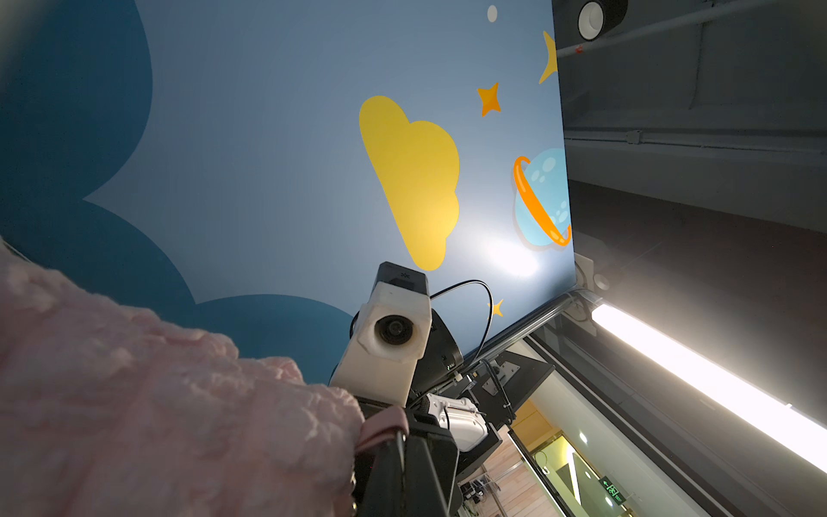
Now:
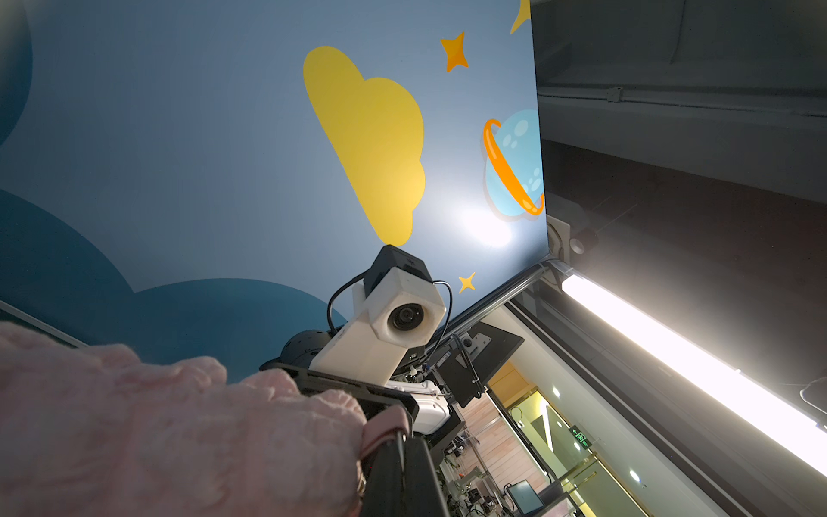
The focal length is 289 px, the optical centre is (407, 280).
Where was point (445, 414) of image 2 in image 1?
[483, 432]
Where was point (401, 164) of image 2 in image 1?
[437, 195]
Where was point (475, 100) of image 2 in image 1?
[506, 140]
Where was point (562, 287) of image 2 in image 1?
[592, 318]
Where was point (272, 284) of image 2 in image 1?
[314, 302]
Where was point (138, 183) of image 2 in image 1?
[214, 207]
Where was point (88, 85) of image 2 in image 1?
[190, 127]
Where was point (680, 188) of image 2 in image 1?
[708, 226]
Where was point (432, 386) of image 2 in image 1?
[469, 403]
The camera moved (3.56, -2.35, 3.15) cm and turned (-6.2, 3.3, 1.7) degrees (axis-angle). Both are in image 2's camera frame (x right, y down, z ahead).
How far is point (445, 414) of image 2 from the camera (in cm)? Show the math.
Same point in image 1: (483, 432)
Lens distortion: small, but non-square pixels can throw off triangulation
Depth by eye ≈ 45.6 cm
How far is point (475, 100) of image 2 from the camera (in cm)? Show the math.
Same point in image 1: (506, 140)
Lens distortion: small, but non-square pixels can throw off triangulation
Depth by eye ≈ 54.8 cm
